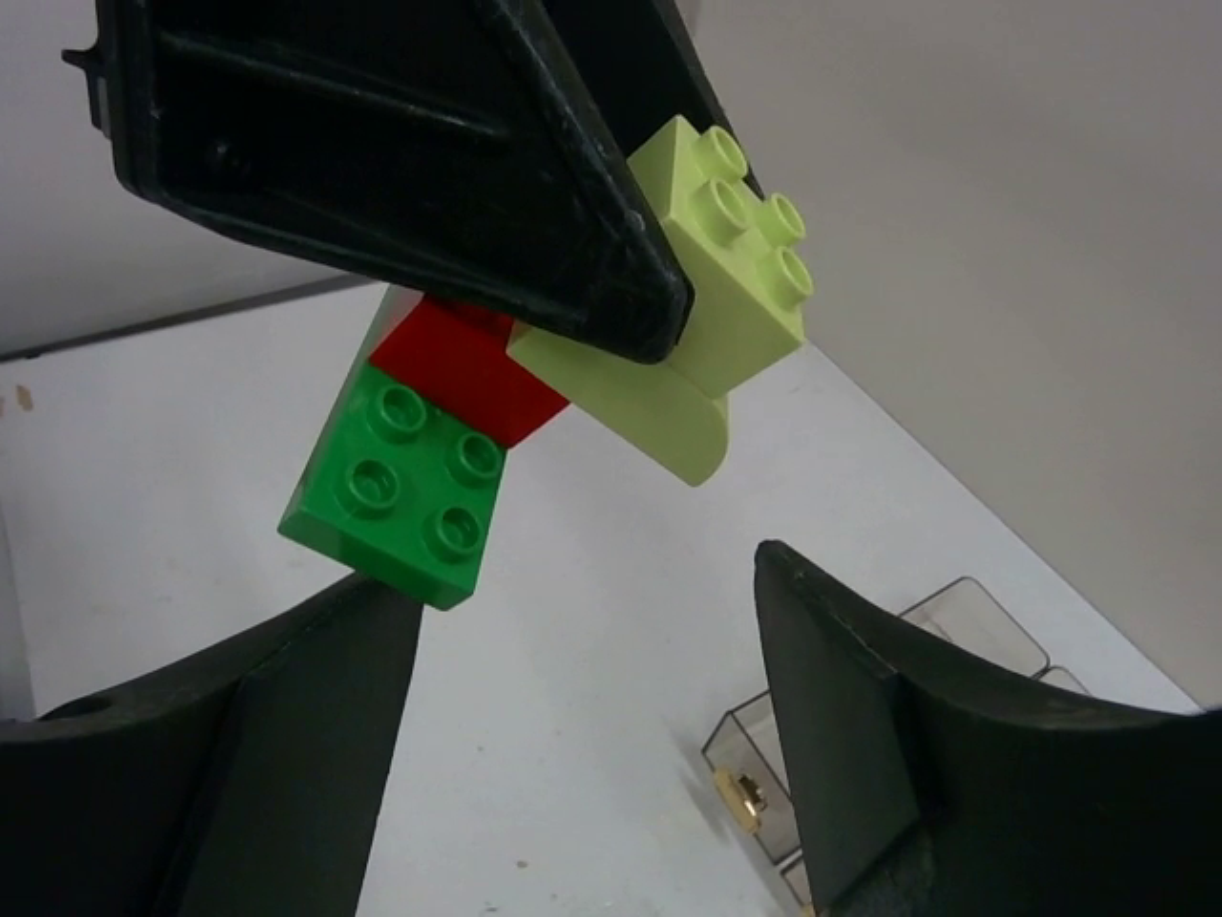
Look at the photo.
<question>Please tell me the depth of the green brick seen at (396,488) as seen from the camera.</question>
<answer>~0.120 m</answer>
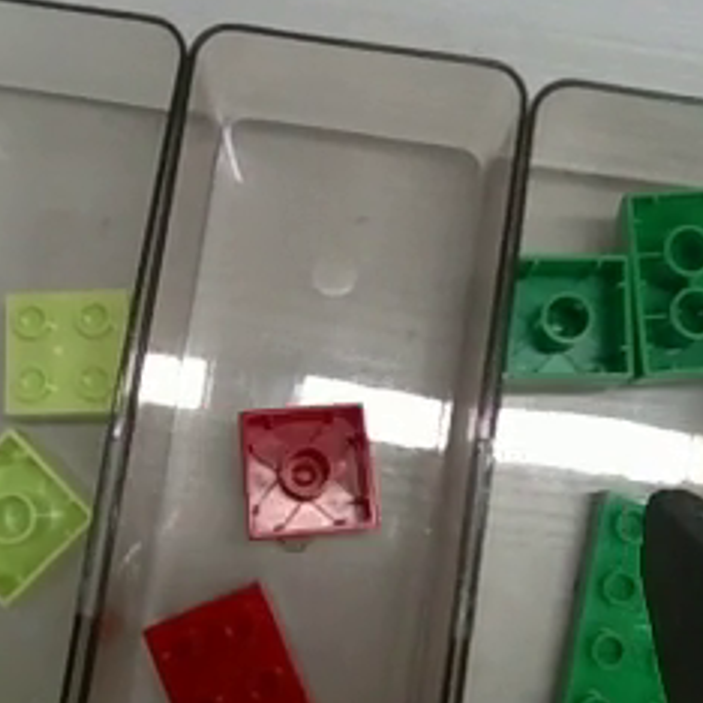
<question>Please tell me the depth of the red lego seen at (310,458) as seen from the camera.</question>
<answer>~0.308 m</answer>
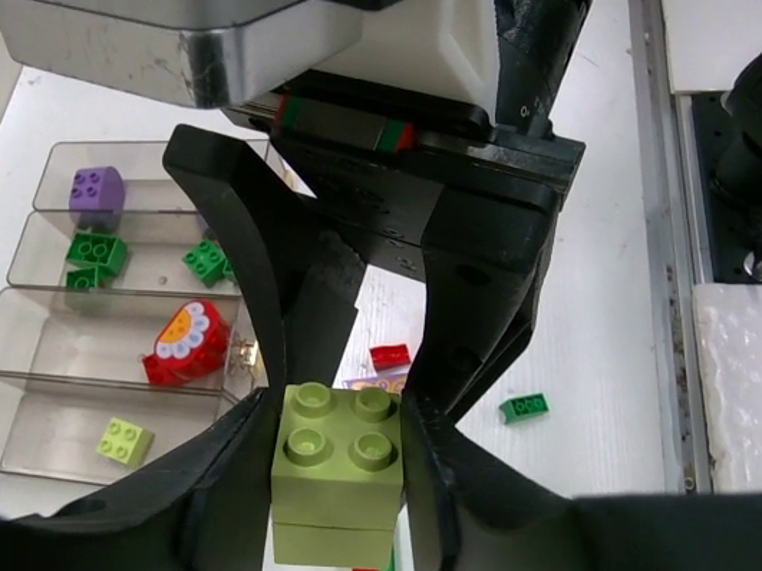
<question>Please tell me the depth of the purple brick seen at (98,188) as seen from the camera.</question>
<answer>~0.541 m</answer>
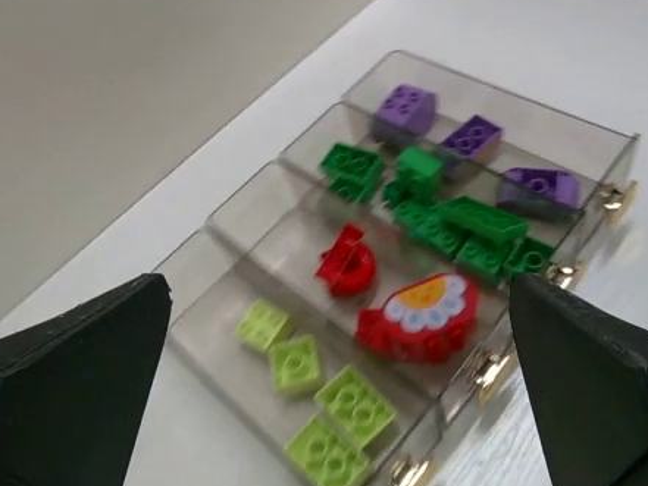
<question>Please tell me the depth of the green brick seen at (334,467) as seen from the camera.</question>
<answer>~0.355 m</answer>
